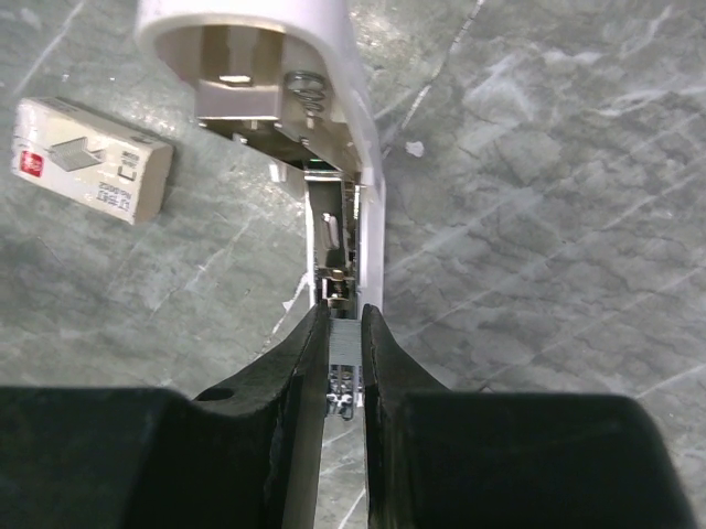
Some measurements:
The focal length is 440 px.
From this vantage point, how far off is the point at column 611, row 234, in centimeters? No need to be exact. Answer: 16
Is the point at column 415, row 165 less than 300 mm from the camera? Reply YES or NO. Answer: YES
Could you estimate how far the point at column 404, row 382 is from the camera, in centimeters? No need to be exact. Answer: 8
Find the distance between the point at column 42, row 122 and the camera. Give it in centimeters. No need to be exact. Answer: 16
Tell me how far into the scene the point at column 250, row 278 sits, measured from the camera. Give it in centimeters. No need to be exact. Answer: 19
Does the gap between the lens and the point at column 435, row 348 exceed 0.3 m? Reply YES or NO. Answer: NO
